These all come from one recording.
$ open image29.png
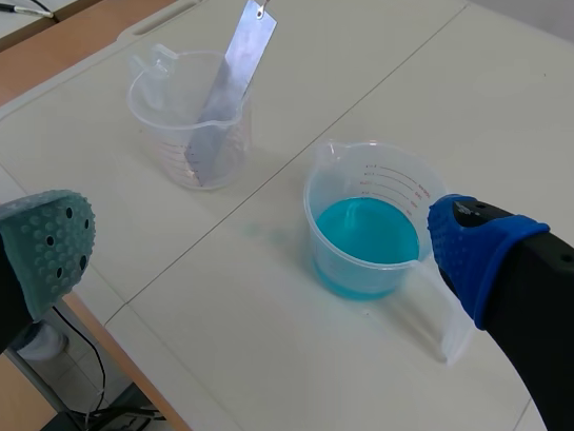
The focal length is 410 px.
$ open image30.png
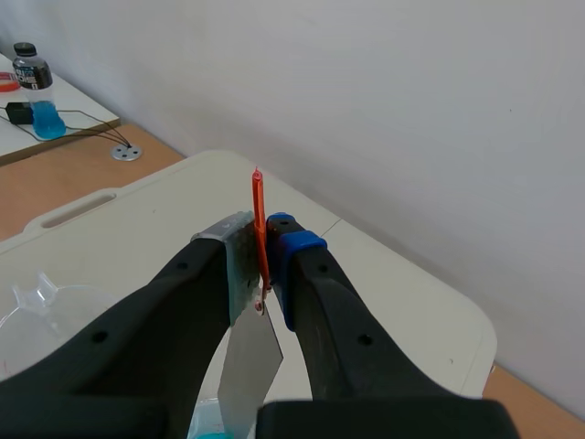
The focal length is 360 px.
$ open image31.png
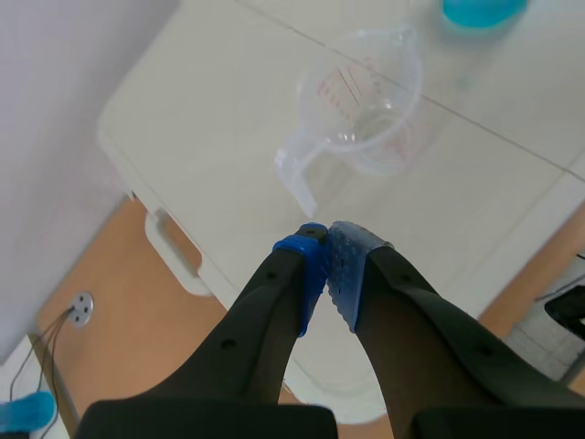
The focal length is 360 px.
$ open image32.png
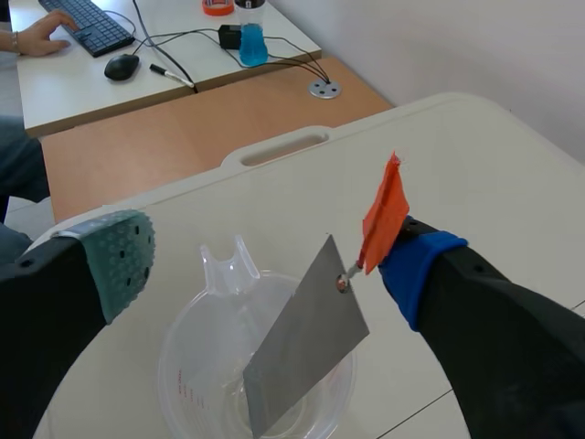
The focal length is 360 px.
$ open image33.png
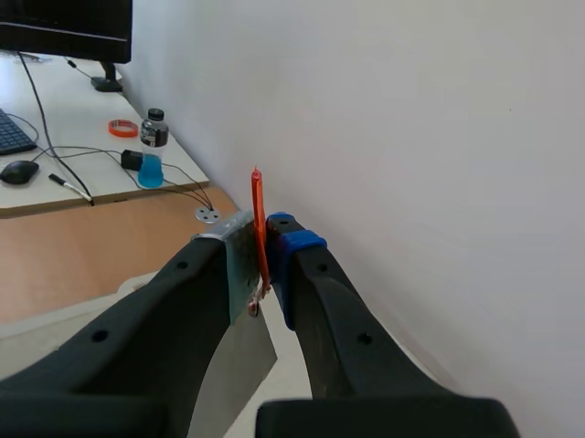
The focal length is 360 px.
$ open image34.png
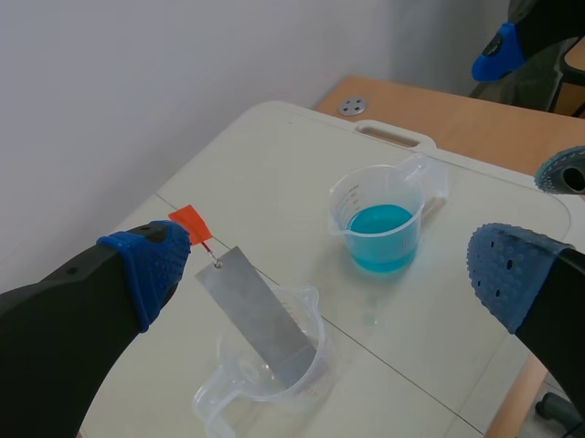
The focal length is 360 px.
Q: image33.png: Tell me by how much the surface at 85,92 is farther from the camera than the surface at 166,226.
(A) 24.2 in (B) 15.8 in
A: (B)
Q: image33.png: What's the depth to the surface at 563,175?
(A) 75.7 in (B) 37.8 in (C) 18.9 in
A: (C)
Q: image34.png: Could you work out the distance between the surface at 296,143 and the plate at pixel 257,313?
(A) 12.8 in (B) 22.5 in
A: (A)
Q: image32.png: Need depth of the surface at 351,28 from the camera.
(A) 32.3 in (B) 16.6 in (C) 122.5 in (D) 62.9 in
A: (A)
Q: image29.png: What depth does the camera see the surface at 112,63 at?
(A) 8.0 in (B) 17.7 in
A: (B)
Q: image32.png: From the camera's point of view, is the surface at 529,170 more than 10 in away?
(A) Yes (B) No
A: (A)
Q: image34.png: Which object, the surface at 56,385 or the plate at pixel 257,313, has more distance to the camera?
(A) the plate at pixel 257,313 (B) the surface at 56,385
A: (A)
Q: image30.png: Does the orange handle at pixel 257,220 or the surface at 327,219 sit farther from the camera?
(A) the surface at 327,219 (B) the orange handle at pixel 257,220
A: (A)
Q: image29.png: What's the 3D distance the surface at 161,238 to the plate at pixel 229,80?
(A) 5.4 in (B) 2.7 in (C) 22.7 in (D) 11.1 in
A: (A)
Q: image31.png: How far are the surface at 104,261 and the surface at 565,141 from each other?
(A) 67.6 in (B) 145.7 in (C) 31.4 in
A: (C)
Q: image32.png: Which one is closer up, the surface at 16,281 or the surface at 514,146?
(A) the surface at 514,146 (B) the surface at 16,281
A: (B)
